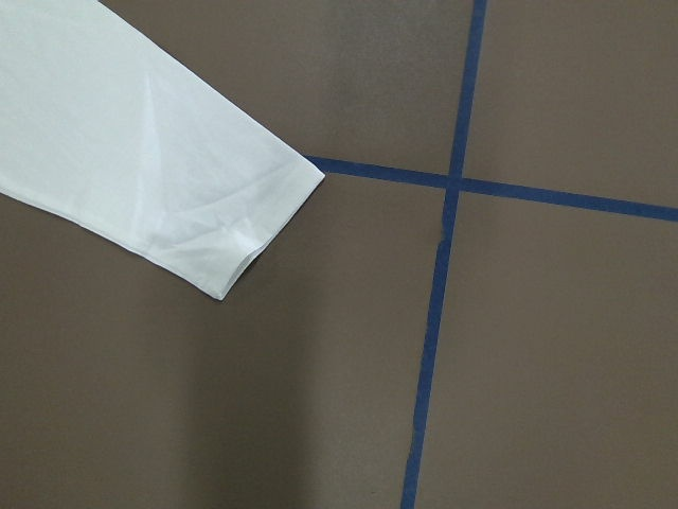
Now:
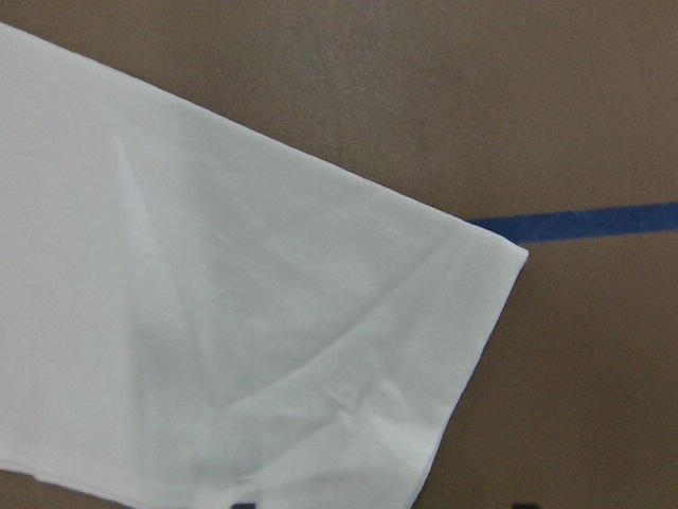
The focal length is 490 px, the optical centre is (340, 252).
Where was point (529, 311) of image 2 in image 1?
[319, 202]
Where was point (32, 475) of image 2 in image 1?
[77, 223]
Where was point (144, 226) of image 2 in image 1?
[152, 122]
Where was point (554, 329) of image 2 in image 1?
[328, 213]
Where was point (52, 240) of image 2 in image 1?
[107, 119]
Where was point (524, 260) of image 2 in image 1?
[322, 178]
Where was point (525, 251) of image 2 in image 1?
[323, 174]
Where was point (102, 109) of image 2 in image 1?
[142, 60]
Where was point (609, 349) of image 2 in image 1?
[350, 227]
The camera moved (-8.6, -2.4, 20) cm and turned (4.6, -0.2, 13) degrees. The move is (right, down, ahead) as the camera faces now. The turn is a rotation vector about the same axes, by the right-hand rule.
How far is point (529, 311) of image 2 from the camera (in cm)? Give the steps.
Match in image 1: (319, 202)
Lens distortion: small
Without the rotation = (319, 202) rotated by (-4.6, 0.2, -13) degrees = (315, 247)
Disparity in x = 315 - 529 = -214 px
Pixels from centre = 315 - 340 = -25 px
Depth = (focal length * move right - pixels from centre * move ahead) / disparity = (490 * (-8.6) - (-25) * 20) / (-214) = (-4214 - (-500)) / (-214) = -3714 / (-214) = 17.4 cm
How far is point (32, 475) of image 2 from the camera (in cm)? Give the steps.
Match in image 1: (77, 223)
Lens distortion: small
Without the rotation = (77, 223) rotated by (-4.6, 0.2, -13) degrees = (83, 322)
Disparity in y = 322 - 475 = -153 px
Pixels from centre = 322 - 252 = 70 px
Depth = (focal length * move down - pixels from centre * move ahead) / disparity = (490 * (-2.4) - 70 * 20) / (-153) = (-1176 - 1400) / (-153) = -2576 / (-153) = 16.8 cm
